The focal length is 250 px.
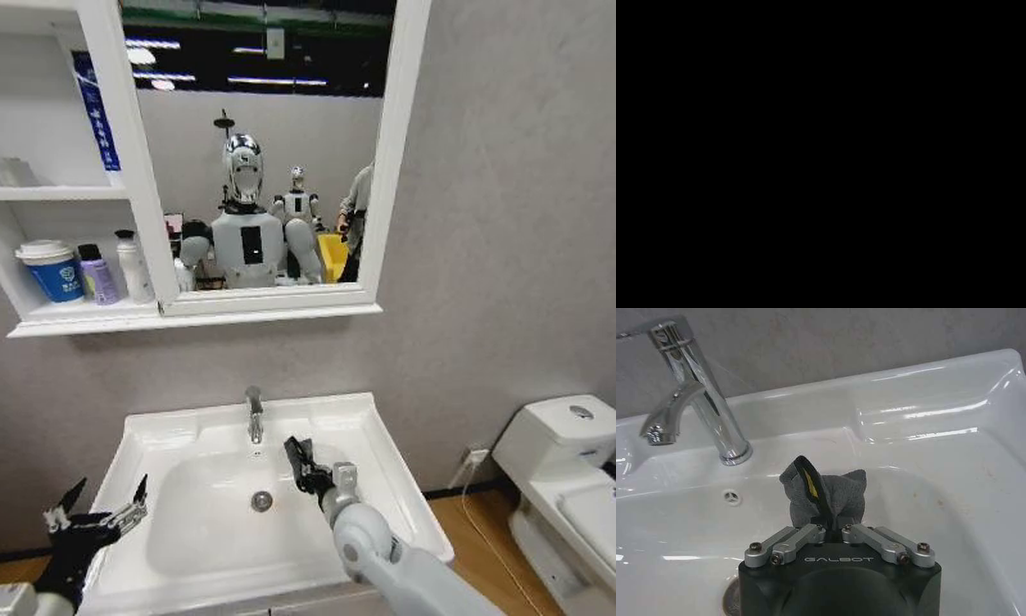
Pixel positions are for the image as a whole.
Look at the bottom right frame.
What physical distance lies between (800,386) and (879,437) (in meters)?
0.140

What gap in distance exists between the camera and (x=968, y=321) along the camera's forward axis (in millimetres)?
326

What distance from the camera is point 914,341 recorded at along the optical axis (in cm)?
34.2

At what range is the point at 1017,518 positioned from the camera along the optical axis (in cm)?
21.9

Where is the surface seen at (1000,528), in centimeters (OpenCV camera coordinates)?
(15.8, 5.7, 21.6)

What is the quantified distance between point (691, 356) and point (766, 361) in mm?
113

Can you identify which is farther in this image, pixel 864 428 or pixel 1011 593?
pixel 864 428

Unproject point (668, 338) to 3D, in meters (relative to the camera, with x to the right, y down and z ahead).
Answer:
(-0.157, -0.131, 0.260)

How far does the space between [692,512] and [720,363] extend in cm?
22.5

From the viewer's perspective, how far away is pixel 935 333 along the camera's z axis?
1.099ft

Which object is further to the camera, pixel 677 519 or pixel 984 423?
pixel 677 519

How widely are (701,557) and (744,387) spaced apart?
10.78 inches

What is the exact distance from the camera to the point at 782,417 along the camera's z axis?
1.278 ft

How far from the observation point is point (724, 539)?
38.6 centimetres

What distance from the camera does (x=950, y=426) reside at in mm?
329

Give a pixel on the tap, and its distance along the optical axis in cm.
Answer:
[696, 395], 29.3 cm

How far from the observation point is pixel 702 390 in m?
0.300

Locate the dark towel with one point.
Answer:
(827, 493)

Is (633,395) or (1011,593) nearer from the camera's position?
(1011,593)
